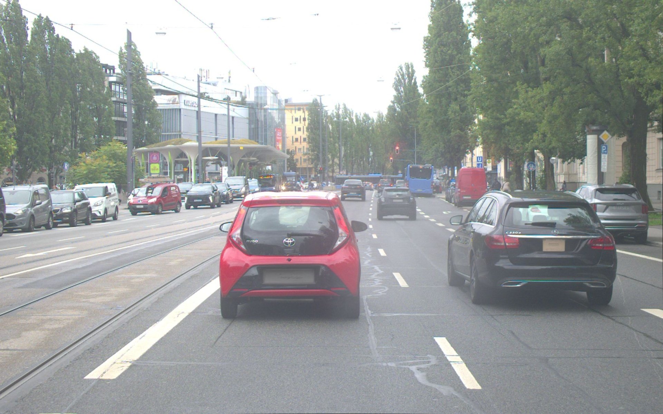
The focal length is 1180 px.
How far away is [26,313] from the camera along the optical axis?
47.1 feet

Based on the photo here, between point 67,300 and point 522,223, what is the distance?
6.18 meters

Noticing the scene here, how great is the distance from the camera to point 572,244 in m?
13.9

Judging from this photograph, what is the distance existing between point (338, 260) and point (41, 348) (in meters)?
3.40

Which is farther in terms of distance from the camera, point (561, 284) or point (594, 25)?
point (594, 25)

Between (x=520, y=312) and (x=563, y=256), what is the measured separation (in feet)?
3.25

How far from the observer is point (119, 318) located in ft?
45.1

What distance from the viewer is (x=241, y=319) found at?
42.9 ft

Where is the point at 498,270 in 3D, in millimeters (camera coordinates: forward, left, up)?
(14037, -2004, -806)

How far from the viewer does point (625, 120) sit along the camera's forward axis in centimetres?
5391

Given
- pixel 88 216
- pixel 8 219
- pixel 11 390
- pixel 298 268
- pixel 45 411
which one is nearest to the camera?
pixel 45 411

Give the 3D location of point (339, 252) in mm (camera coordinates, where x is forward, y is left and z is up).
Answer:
(12903, -109, -539)

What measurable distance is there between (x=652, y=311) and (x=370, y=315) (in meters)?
3.63

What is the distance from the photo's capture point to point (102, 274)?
67.1ft

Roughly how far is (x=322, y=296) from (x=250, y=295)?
0.77 m

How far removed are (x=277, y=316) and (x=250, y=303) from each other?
2.80ft

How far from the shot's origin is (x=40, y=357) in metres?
10.5

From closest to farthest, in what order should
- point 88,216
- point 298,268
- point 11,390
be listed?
point 11,390, point 298,268, point 88,216

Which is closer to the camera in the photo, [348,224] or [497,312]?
[348,224]

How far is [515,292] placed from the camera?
45.7 feet

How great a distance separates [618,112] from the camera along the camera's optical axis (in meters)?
52.5

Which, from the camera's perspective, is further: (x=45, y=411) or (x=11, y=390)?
(x=11, y=390)

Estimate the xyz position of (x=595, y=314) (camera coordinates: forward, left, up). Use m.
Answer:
(14.27, -3.21, -1.34)
